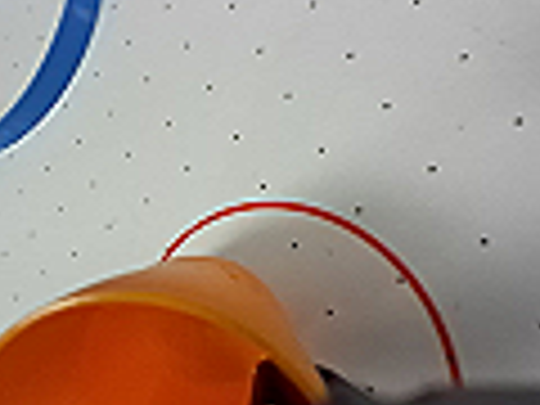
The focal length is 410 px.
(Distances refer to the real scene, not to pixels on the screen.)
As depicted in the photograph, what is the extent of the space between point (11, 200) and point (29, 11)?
0.117m

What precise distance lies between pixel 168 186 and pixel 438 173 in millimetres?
107

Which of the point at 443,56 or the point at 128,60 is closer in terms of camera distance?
the point at 443,56

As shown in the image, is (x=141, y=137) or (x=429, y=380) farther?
(x=141, y=137)

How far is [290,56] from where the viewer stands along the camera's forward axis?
0.158m

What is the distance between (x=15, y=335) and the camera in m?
0.097

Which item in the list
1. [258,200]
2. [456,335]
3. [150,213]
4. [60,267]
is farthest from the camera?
[60,267]

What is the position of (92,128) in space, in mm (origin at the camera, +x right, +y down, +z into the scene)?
(-91, -38, 200)

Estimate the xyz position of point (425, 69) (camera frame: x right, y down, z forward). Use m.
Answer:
(0.050, -0.043, 0.137)

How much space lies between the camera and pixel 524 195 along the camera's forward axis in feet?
0.405

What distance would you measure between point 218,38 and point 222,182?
0.207ft

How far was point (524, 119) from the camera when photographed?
125 mm

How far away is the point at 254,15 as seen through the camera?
0.546 feet

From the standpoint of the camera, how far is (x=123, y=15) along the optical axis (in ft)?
0.652

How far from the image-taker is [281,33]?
16.1 cm

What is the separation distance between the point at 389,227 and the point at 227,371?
0.080m

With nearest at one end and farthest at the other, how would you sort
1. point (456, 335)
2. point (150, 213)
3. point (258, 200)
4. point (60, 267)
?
point (456, 335) < point (258, 200) < point (150, 213) < point (60, 267)

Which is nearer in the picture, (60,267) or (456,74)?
(456,74)

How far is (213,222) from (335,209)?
0.164ft

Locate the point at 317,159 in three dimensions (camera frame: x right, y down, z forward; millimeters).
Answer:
(17, -16, 150)

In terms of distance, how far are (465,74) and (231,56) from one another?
88 mm

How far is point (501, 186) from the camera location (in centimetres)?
12.6

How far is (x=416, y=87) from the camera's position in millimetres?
138
